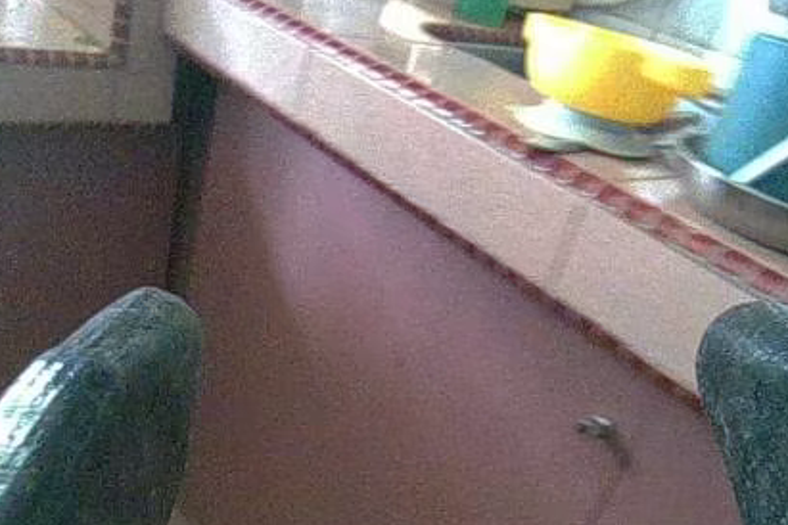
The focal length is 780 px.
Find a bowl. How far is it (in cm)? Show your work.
Location: (618, 77)
Endpoints: (526, 52), (691, 97)
Apparent size = √((691 - 526)² + (97 - 52)²) = 171 px
Physical size ≈ 11.2 cm
Depth = focal length · physical size / apparent size = 780 · 11.2 / 171 = 51.1 cm
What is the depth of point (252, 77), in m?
0.687
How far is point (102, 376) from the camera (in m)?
0.073
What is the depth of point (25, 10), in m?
0.872
